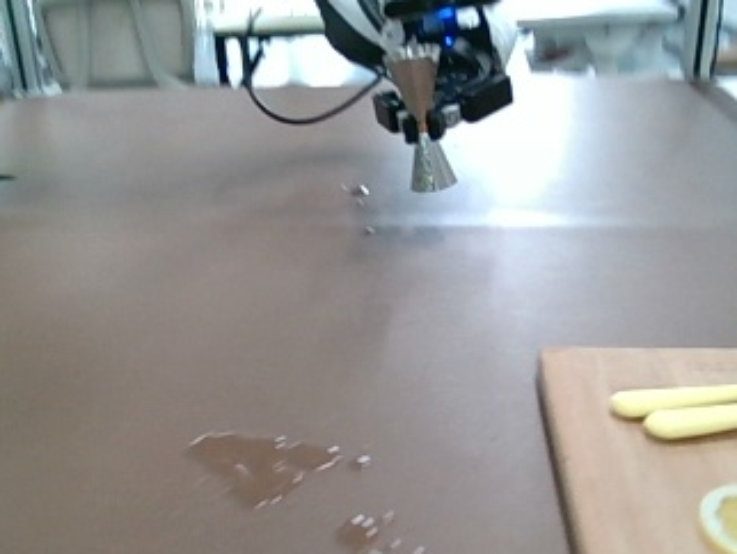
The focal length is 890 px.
Q1. What's the camera depth reading for the spot at (616, 81), in cm? A rough figure will do. Leave out the unit.
A1. 150

Q2. Determine whether the spot at (621, 168) is positioned at a distance of less than 200 centimetres from the camera.
A2. yes

Q3. Give the pixel coordinates of the jigger.
A3. (431, 156)

